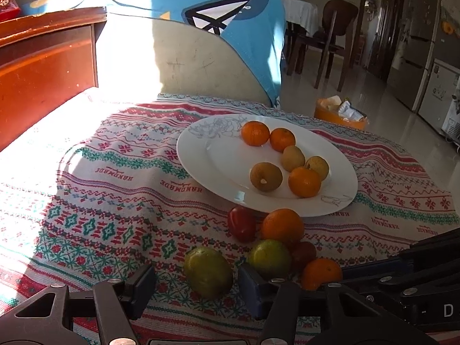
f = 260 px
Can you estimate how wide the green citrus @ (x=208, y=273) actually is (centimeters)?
2.8 cm
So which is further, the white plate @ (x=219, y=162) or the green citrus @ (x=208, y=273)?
the white plate
